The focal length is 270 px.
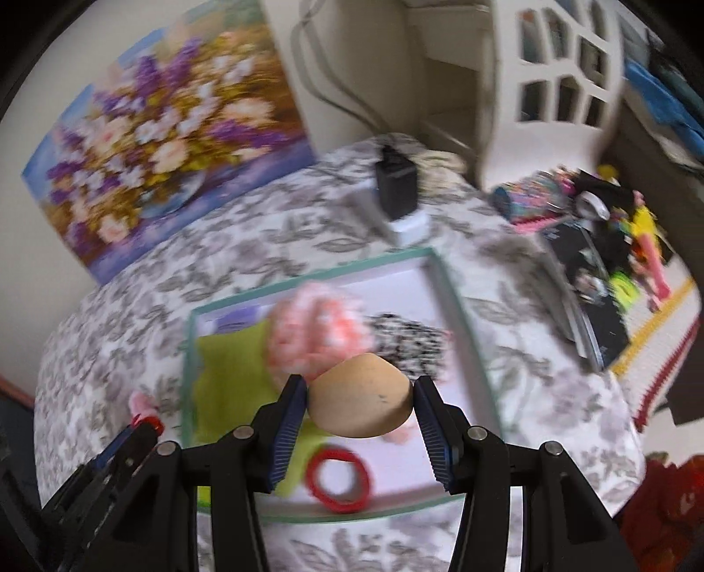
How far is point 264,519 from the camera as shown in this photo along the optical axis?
16.7cm

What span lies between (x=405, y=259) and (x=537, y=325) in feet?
0.518

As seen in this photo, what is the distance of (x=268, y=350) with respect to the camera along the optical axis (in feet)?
0.666

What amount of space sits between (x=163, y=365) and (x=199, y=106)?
16.09 inches

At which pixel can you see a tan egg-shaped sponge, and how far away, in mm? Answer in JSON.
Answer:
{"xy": [361, 398], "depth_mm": 106}

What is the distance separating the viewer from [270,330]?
0.211 metres

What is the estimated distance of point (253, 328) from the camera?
0.226 m

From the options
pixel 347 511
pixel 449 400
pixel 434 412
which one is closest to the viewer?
pixel 434 412

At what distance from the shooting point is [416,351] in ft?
0.633

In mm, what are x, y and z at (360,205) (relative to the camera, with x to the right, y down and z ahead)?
(5, -141, 348)

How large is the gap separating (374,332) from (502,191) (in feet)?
0.887

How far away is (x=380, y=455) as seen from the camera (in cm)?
20.5

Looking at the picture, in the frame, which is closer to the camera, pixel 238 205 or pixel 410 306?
pixel 410 306

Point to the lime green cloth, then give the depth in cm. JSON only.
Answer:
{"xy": [229, 374], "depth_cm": 19.4}

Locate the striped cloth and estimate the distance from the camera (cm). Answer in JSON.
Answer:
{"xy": [317, 335], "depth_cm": 18.4}

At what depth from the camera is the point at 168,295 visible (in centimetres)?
35.3

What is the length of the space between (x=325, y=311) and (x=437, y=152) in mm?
307

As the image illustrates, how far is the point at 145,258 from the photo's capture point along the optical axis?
0.431 metres

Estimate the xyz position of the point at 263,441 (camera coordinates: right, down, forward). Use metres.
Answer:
(-0.030, 0.042, 0.076)

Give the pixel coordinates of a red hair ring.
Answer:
(341, 480)

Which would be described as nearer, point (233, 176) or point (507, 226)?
point (507, 226)
